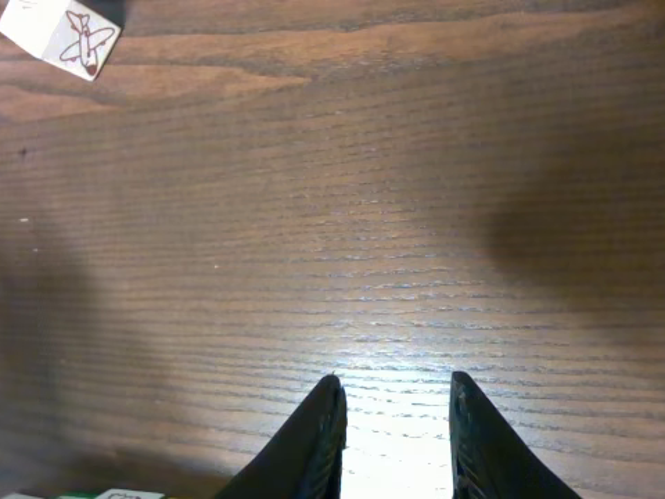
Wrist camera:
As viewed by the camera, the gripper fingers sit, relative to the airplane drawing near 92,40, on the right.
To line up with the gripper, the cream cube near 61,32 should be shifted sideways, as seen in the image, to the right.
